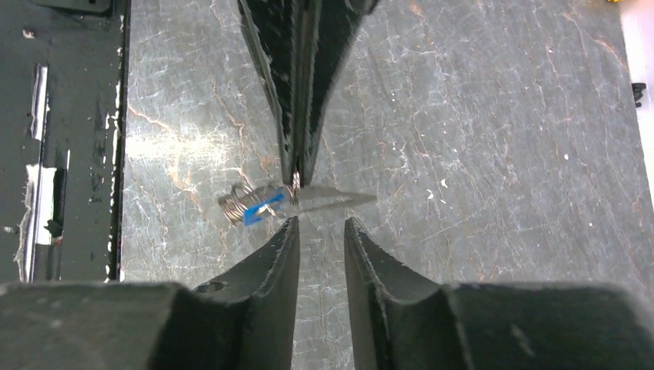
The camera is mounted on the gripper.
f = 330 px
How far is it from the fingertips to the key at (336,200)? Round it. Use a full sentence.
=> Measured at the fingertips, my distance to the key at (336,200) is 22 cm.
